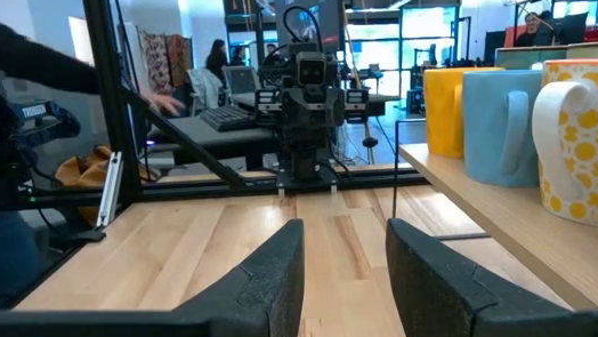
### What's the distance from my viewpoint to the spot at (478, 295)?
~6.2cm

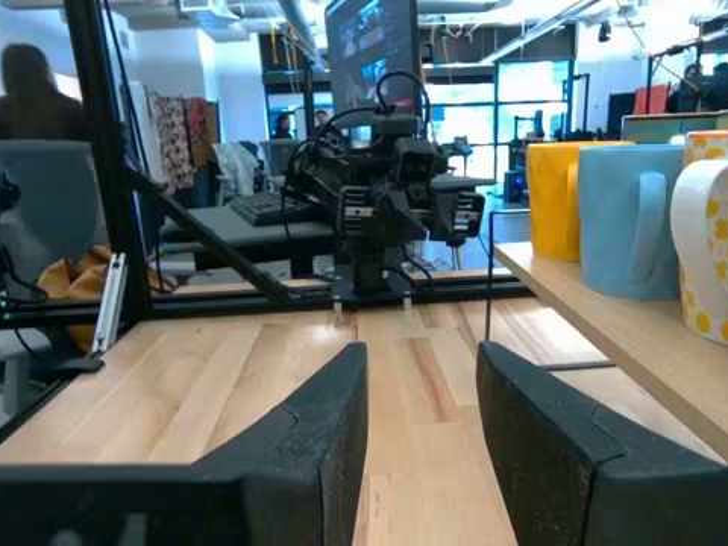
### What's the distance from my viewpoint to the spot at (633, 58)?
~508.5cm

